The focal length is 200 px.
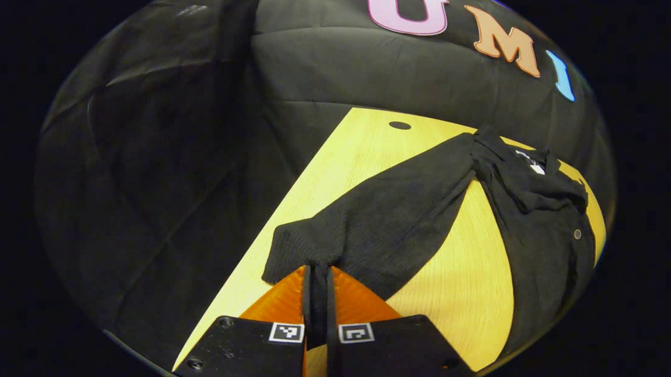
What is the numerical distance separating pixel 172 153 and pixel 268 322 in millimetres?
438

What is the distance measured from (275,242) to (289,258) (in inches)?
0.87

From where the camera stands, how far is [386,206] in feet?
0.648

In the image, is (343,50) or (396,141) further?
(343,50)

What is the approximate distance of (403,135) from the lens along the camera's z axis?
1.259ft

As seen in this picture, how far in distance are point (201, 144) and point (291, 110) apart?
36.5 centimetres

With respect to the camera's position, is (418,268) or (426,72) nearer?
(418,268)

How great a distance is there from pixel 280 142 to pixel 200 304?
2.389 feet

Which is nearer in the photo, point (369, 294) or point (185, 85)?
point (369, 294)

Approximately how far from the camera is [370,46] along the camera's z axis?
0.459m

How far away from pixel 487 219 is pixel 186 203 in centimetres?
58.1

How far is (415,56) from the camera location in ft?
1.469

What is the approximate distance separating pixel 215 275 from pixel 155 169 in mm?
403

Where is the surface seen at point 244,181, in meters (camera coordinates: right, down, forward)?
(-0.317, -0.028, 0.630)

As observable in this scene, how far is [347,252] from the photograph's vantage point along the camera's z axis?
0.508 ft

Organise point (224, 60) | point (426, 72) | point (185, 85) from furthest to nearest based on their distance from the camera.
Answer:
point (426, 72) > point (224, 60) > point (185, 85)

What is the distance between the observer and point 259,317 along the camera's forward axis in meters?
0.068

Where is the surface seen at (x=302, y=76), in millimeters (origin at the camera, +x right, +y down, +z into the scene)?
(-108, -439, 561)

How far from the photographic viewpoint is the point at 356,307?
83mm

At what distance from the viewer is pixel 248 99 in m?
0.582

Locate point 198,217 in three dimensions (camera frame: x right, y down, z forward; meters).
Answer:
(-0.358, 0.088, 0.414)

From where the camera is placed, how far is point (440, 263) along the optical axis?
5.72 inches

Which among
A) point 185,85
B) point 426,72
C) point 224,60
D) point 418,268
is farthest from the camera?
point 426,72
